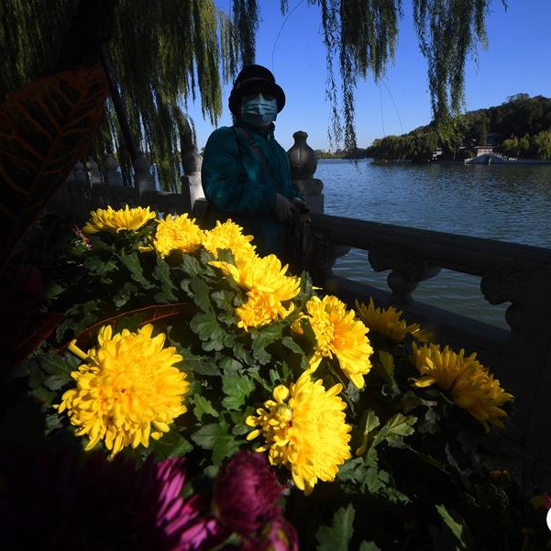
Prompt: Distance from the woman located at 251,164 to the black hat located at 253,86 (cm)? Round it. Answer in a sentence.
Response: The real-world distance between the black hat located at 253,86 and the woman located at 251,164 is approximately 39 centimetres.

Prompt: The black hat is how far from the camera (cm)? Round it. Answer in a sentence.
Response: The camera is separated from the black hat by 238 centimetres.

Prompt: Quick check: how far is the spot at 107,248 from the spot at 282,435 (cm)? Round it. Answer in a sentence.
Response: A string stretched from the spot at 107,248 to the spot at 282,435 would measure 81 centimetres.

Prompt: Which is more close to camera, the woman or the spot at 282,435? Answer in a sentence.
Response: Between the woman and the spot at 282,435, the one more in the foreground is the spot at 282,435.

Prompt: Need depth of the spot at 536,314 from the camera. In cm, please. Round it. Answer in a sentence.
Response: In this image, the depth of the spot at 536,314 is roughly 234 centimetres.

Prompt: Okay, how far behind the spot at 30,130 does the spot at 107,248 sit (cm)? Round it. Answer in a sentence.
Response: The range offset of the spot at 107,248 beyond the spot at 30,130 is 71 centimetres.

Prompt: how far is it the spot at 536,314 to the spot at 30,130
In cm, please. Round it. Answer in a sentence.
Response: Measured in 3D, the distance from the spot at 536,314 to the spot at 30,130 is 224 centimetres.

